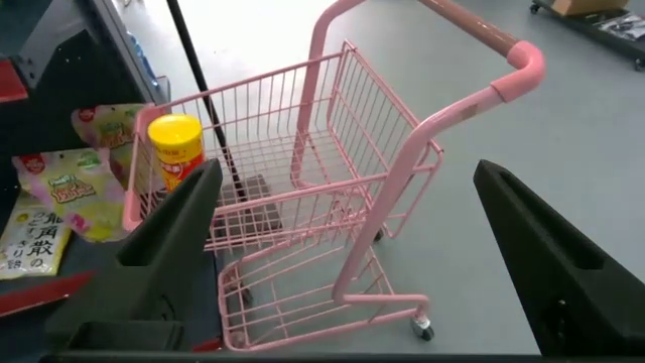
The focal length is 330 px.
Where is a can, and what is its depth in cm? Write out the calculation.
Location: (173, 149)
Edge pixels: (156, 157), (202, 141)
Size in pixels = √((202 − 156)² + (157 − 141)²) = 49 px
Actual size ≈ 6.3 cm
Depth = focal length × actual size ÷ size in pixels = 330 × 6.3 ÷ 49 = 42.4 cm
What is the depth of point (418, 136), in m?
0.405
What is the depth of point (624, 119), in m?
1.731
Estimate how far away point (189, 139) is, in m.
0.442
